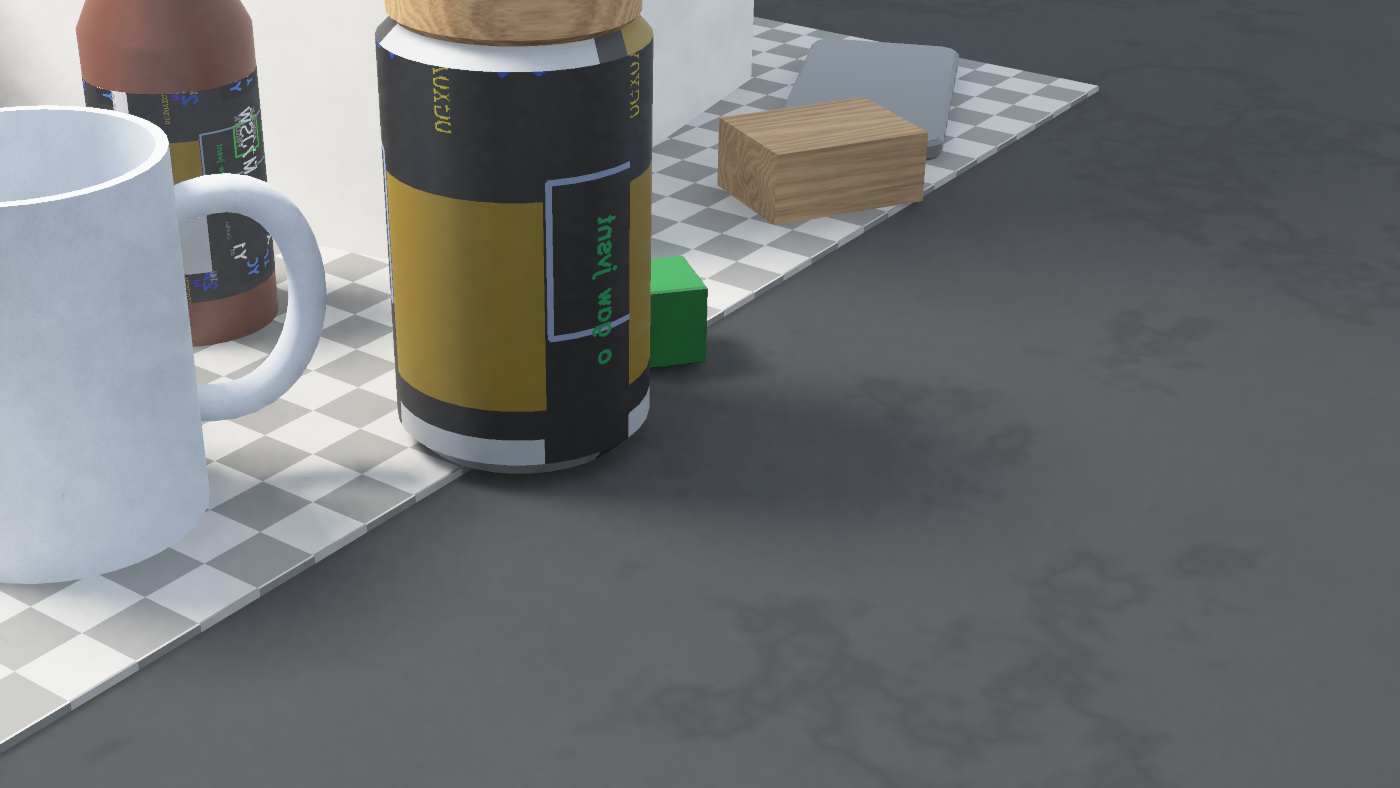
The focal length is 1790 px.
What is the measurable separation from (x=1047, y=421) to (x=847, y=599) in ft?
0.389

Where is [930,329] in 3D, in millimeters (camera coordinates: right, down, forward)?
(76, -21, 592)

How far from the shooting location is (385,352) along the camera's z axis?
562mm

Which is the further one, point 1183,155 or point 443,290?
point 1183,155

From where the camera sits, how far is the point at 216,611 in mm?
433

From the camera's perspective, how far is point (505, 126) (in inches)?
17.47

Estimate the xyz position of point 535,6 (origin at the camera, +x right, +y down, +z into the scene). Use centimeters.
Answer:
(-4.0, -9.4, 43.4)

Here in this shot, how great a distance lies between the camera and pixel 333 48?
60.1 cm

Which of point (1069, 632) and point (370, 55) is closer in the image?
point (1069, 632)

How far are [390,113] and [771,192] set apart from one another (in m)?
0.228

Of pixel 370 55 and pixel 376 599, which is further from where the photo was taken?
pixel 370 55

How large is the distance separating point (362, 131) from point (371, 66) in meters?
0.024

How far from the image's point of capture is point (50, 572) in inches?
17.35

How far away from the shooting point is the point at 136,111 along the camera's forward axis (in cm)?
52.7

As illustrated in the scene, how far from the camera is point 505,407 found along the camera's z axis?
47.9 cm

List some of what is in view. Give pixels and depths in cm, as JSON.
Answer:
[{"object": "block", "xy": [821, 160], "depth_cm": 66.2}]

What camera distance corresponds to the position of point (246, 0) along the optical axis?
0.607m

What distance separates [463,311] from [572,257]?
0.032m
